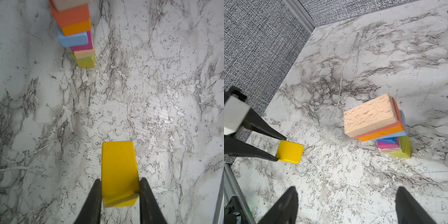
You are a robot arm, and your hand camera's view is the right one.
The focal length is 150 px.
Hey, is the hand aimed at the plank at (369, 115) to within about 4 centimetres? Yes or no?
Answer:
Yes
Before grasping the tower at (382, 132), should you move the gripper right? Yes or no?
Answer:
Yes
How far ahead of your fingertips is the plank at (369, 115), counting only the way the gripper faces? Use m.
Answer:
0.085 metres
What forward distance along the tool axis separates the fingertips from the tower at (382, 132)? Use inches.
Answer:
3.5 inches
